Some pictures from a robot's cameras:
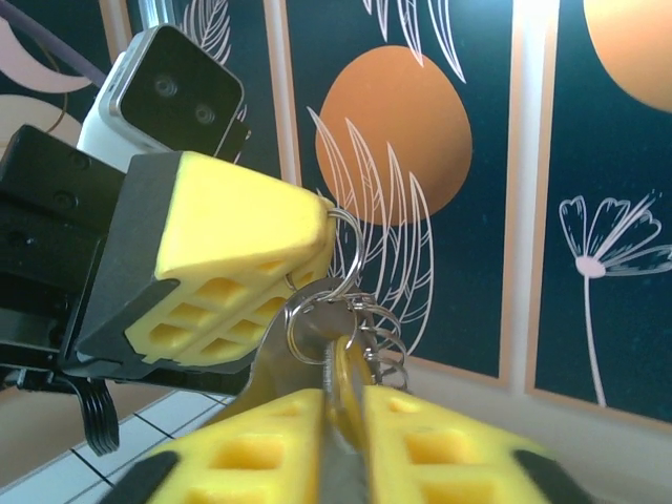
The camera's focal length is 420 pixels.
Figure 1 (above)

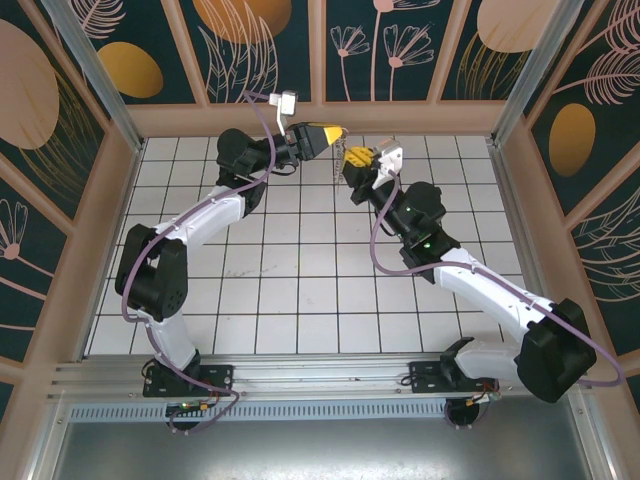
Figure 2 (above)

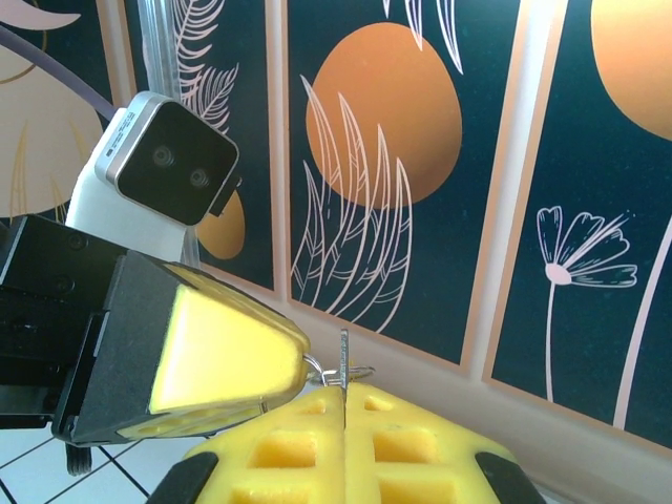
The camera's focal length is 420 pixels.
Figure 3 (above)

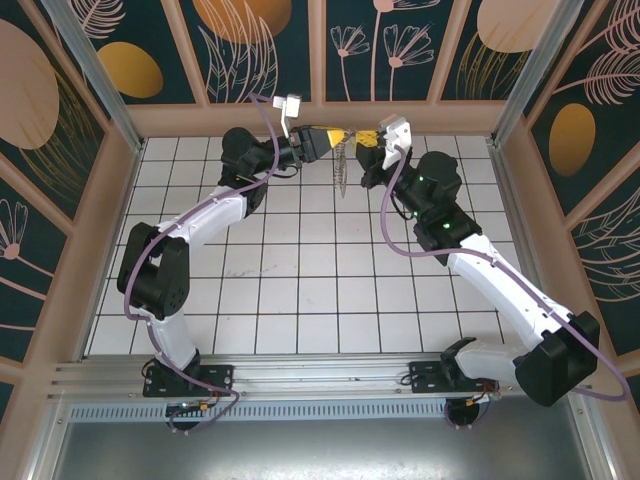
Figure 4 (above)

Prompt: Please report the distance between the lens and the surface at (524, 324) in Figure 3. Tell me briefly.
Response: Estimated at 49.8 cm.

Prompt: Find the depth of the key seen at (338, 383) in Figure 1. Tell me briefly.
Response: 9.0 cm from the camera.

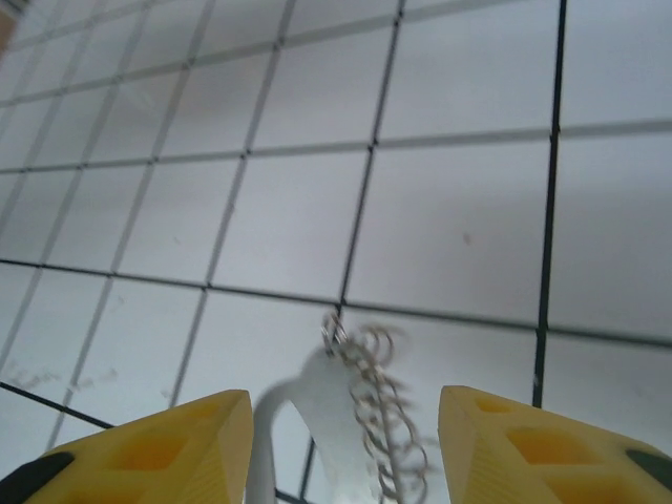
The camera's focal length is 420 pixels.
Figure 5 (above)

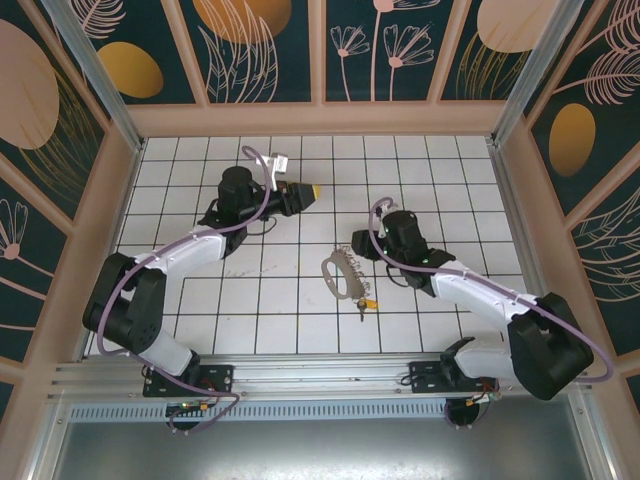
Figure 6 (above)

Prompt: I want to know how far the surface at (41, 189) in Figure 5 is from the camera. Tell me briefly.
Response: Depth: 41.2 cm.

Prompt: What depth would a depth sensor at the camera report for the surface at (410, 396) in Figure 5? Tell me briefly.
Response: It's 19.6 cm away.

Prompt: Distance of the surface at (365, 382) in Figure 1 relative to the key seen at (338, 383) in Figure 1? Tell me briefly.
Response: Roughly 0.7 cm in a straight line.

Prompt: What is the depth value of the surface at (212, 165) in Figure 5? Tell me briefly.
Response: Close to 31.2 cm.

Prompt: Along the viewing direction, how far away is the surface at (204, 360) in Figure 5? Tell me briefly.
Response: It's 25.3 cm away.

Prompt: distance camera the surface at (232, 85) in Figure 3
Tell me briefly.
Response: 66.5 cm, roughly.

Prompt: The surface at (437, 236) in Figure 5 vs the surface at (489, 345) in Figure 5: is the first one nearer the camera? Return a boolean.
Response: False

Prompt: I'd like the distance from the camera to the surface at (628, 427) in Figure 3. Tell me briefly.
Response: Estimated at 46.2 cm.

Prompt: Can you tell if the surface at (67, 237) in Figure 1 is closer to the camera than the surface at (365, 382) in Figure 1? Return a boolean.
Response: False

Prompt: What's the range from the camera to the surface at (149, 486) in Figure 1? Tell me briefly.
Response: The surface at (149, 486) in Figure 1 sits about 5.6 cm away.

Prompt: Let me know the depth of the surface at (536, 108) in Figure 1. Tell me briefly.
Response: The surface at (536, 108) in Figure 1 sits about 43.5 cm away.

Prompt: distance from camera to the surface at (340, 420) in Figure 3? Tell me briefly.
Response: Roughly 7.4 cm.

